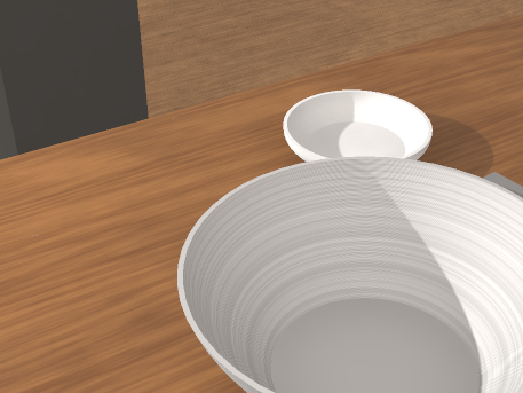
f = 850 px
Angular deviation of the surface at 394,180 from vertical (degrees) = 26
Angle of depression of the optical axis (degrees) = 35
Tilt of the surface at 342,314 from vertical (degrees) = 90
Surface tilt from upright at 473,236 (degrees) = 31
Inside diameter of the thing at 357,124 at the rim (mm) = 92
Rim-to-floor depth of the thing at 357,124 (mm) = 16
